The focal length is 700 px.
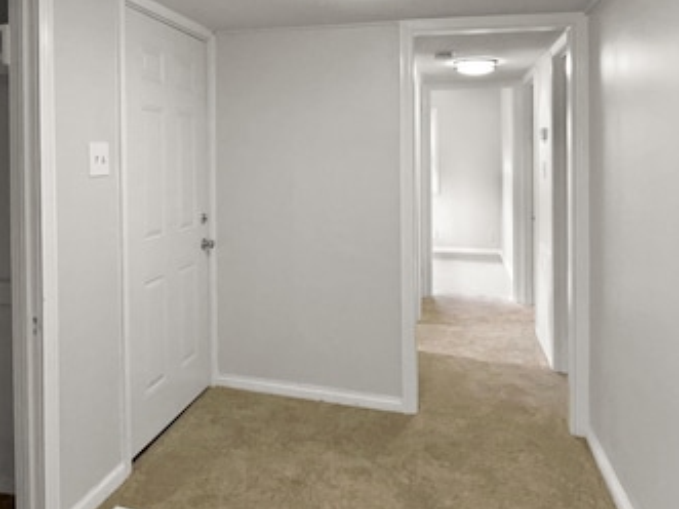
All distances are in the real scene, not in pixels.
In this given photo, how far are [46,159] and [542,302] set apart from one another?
4105mm

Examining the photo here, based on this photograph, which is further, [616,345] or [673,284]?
[616,345]

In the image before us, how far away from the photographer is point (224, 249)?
13.9ft

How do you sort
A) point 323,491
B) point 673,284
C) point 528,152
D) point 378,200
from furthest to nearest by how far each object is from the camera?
point 528,152 → point 378,200 → point 323,491 → point 673,284

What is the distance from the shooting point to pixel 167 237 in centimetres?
360

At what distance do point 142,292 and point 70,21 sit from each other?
4.25 feet

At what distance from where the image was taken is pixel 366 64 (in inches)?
156

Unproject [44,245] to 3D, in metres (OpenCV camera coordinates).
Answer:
(-1.05, -0.03, 2.39)

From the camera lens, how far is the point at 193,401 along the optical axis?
4021 mm

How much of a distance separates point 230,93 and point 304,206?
0.81 meters

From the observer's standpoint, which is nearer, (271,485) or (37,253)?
(37,253)

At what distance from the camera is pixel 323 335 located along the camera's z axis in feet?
13.6

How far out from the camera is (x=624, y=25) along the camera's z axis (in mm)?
2896

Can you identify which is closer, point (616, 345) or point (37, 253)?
point (37, 253)

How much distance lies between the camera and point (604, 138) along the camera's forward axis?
3282 millimetres

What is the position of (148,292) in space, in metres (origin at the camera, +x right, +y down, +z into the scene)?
(-0.95, 0.19, 3.39)

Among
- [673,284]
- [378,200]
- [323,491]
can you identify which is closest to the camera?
[673,284]

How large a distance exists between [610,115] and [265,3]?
1.65 meters

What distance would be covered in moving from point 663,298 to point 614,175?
82 centimetres

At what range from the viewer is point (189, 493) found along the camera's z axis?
2.96m

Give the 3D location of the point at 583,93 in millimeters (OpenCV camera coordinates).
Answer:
(1191, -793, 3621)

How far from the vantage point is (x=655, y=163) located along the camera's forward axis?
2.51 meters

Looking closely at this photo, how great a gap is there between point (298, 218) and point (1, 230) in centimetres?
175
